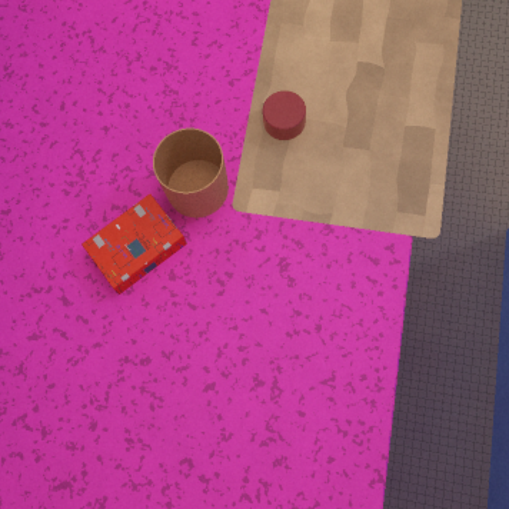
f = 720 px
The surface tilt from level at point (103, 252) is 0 degrees.
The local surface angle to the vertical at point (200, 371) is 90 degrees.
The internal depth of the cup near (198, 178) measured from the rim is 92 millimetres.
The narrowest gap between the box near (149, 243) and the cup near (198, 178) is 14 millimetres.
